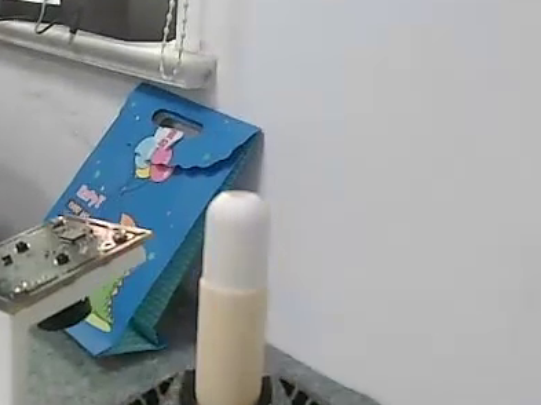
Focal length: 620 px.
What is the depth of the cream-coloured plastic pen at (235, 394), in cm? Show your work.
True size: about 1.3 cm
Endpoints: (196, 393), (259, 396)
Size in pixels = sqrt((259 - 196)^2 + (396 - 393)^2) = 63 px
Distance from the camera = focal length * true size / size in pixels = 620 * 1.3 / 63 = 12.8 cm
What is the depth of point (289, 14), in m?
0.54
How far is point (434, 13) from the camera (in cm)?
45.3
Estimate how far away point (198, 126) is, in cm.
60.8
